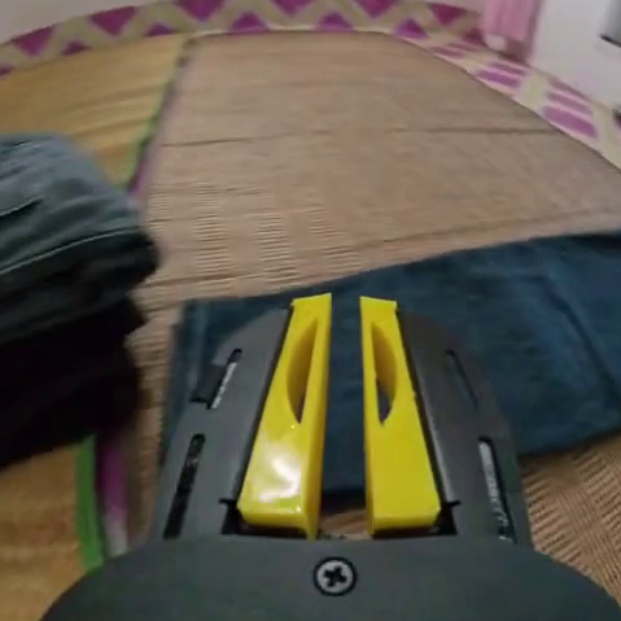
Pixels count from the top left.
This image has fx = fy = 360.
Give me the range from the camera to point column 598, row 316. Somewhere near 36.0 centimetres.
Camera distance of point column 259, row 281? Close to 40.0 centimetres.
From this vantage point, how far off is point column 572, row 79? 125.9 centimetres, roughly.
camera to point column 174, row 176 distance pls Point column 174, row 176 sits about 54.3 centimetres away.
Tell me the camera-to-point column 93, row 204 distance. Point column 93, row 204 sits about 27.4 centimetres away.
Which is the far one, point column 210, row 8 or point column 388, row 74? That would be point column 210, row 8.
